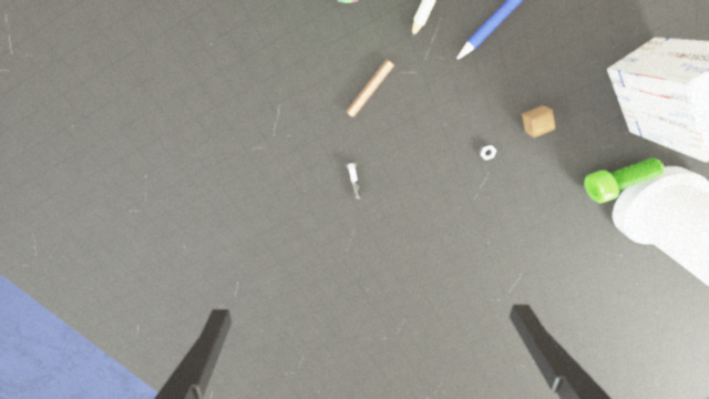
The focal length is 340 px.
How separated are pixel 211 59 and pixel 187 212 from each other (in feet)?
0.543

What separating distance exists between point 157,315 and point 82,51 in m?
0.319

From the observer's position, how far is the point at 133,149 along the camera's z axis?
13.11 inches

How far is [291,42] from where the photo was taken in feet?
0.961

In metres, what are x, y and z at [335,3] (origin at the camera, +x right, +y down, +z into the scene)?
(-0.016, -0.163, 0.280)

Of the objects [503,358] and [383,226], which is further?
[503,358]

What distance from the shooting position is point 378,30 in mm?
291

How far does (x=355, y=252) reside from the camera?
1.326 feet

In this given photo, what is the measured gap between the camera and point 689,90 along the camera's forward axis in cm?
24.3

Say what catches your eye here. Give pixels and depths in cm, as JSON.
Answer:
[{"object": "nut", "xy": [489, 154], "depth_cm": 34.7}, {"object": "cube", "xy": [538, 121], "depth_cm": 31.4}, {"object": "bolt", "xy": [353, 177], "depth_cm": 34.9}, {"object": "box", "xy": [667, 93], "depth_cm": 26.3}]

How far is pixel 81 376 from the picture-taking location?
5.377ft

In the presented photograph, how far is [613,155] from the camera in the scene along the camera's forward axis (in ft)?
1.168

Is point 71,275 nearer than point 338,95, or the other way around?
point 338,95

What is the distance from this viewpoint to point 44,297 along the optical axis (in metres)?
0.420

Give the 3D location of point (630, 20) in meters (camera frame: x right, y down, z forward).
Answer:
(0.242, -0.157, 0.294)

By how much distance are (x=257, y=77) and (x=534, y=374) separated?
584 mm

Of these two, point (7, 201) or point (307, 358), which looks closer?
point (7, 201)

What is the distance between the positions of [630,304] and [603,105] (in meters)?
0.306
